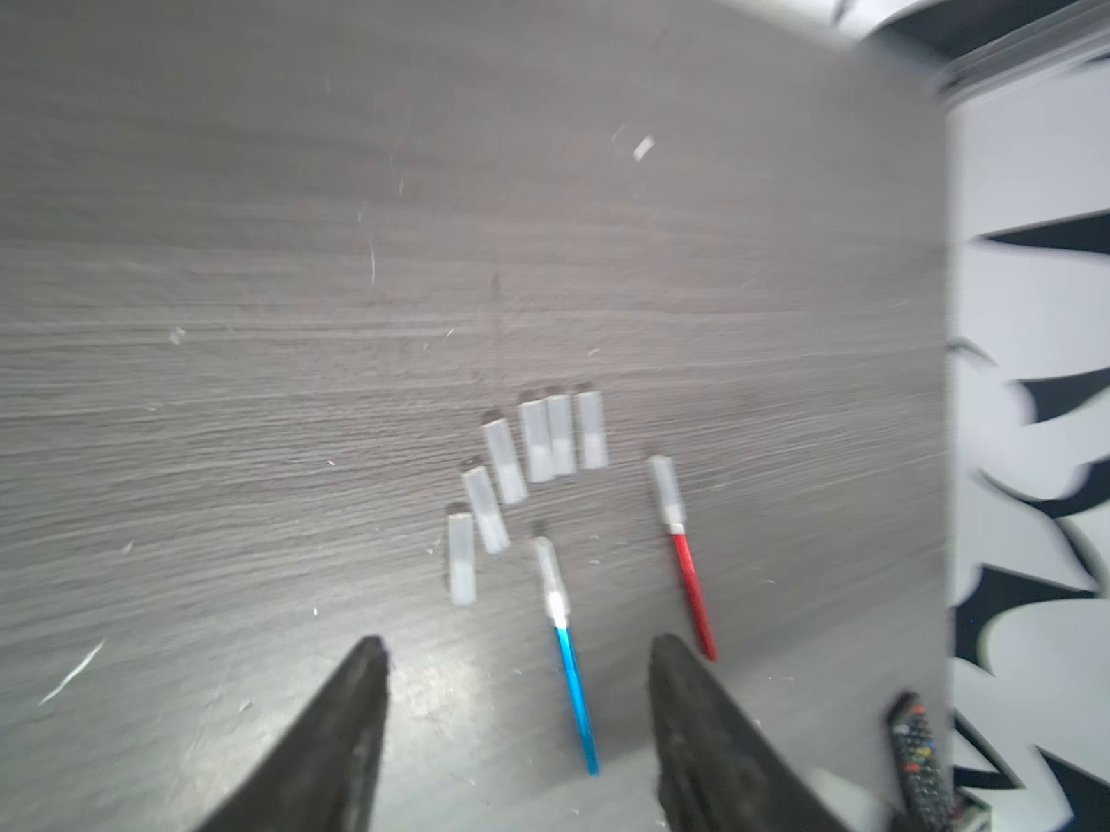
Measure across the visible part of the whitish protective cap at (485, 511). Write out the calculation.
Real size ≈ 4.4 cm
Endpoints: (472, 469), (499, 551)
Size in pixels = √((499 − 472)² + (551 − 469)²) = 86 px
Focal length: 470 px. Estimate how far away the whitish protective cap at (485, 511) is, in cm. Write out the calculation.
Depth = focal length × real size ÷ size in pixels = 470 × 4.4 ÷ 86 = 24.0 cm
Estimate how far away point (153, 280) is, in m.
0.181
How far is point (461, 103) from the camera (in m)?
0.238
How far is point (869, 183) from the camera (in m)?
0.408
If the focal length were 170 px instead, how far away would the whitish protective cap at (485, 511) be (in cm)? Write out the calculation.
Depth = focal length × real size ÷ size in pixels = 170 × 4.4 ÷ 86 = 8.7 cm
